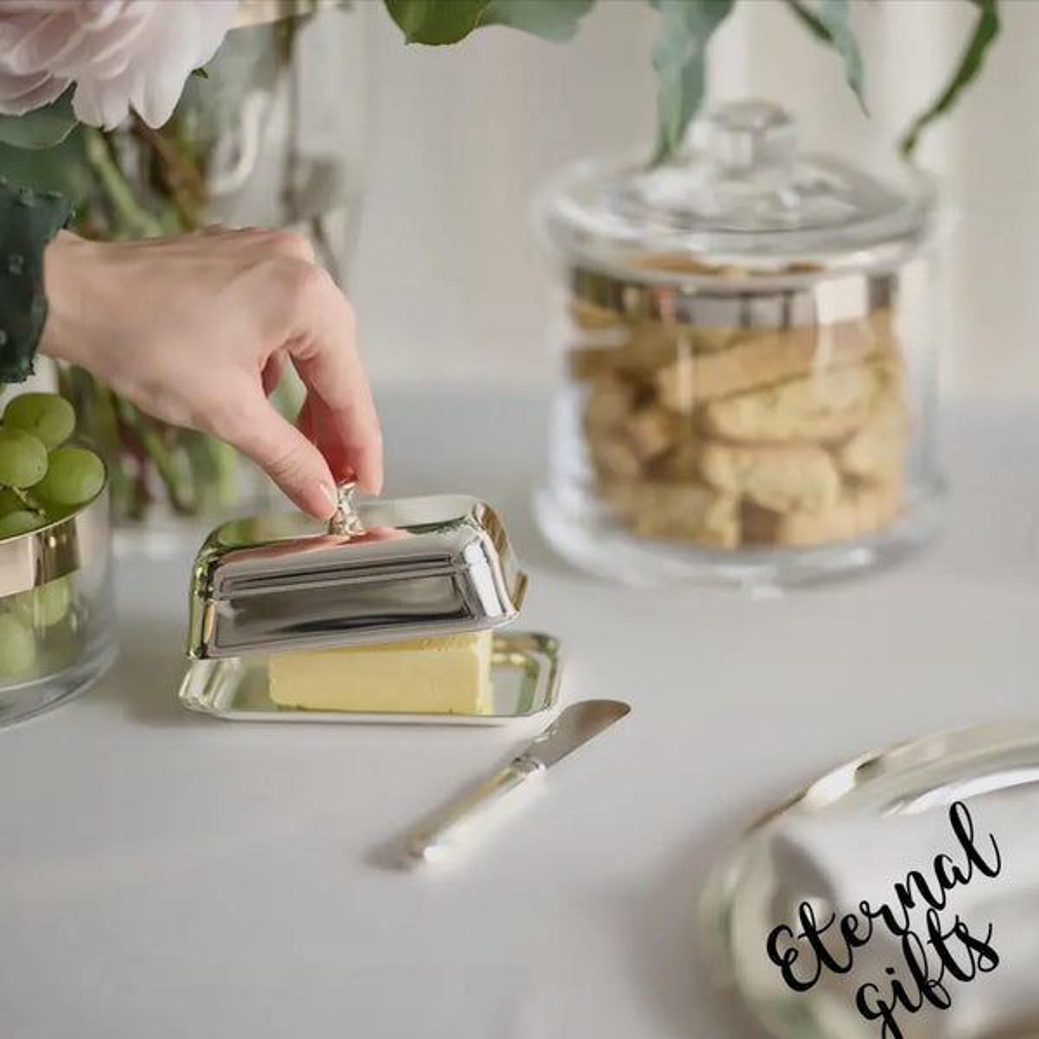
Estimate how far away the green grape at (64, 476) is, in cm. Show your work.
Edges: (34, 488), (102, 488)
Real span ≈ 2.8 cm
Apparent span = 102 - 34 = 68 px
Focal length ≈ 2400 px
Distance from the camera = focal length · real span / apparent span = 2400 · 2.8 / 68 = 98.8 cm
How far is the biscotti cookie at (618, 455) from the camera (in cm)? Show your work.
Edges: (591, 462), (642, 462)
Real span ≈ 2.4 cm
Apparent span = 642 - 591 = 51 px
Distance from the camera = focal length · real span / apparent span = 2400 · 2.4 / 51 = 112.9 cm
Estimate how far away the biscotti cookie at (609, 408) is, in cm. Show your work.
Edges: (609, 379), (609, 432)
Real span ≈ 2.5 cm
Apparent span = 432 - 379 = 53 px
Distance from the camera = focal length · real span / apparent span = 2400 · 2.5 / 53 = 113.2 cm
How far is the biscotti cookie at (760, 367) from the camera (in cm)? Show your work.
Edges: (657, 391), (891, 320)
Real span ≈ 11.1 cm
Apparent span = √((891 - 657)² + (391 - 320)²) = 245 px
Distance from the camera = focal length · real span / apparent span = 2400 · 11.1 / 245 = 108.7 cm
